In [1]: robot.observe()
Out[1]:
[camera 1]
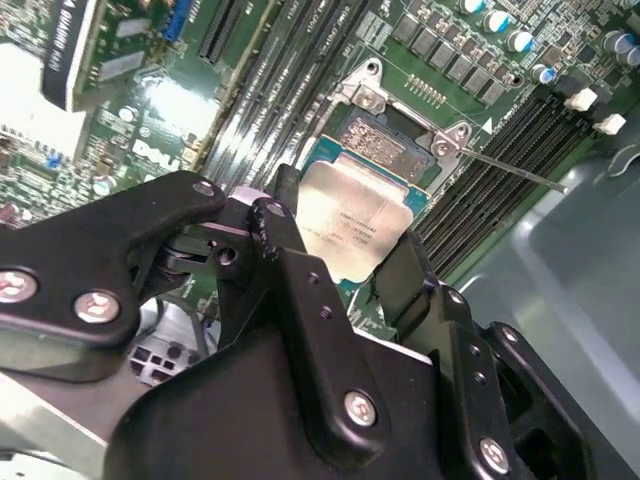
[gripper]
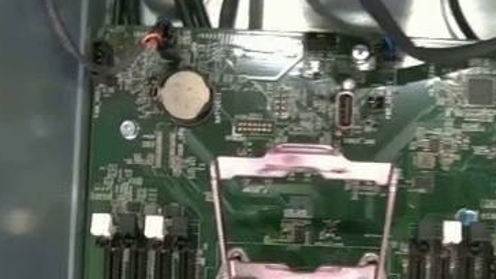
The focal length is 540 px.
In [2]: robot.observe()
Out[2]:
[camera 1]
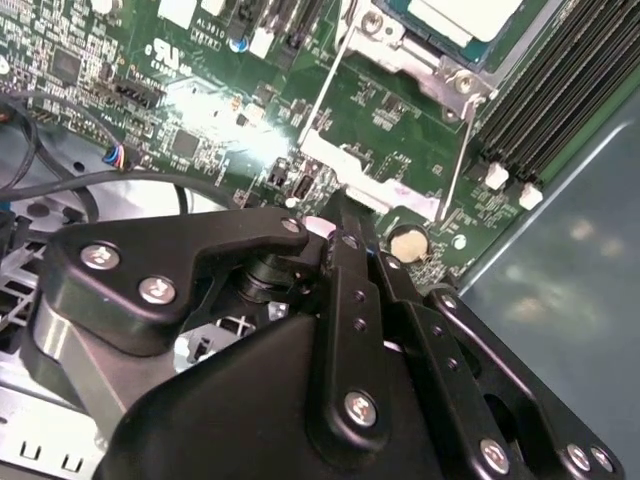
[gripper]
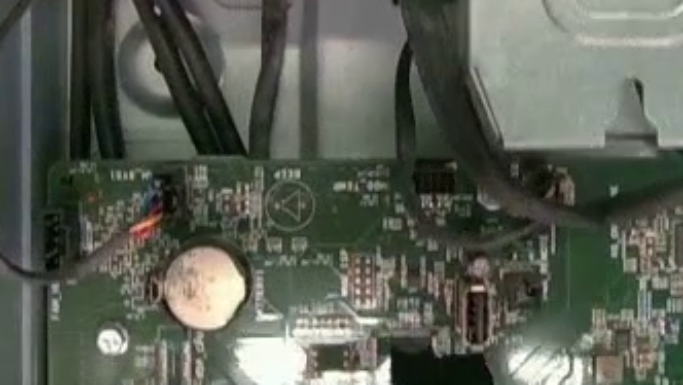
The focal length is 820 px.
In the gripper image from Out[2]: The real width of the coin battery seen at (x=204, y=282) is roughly 2 centimetres.
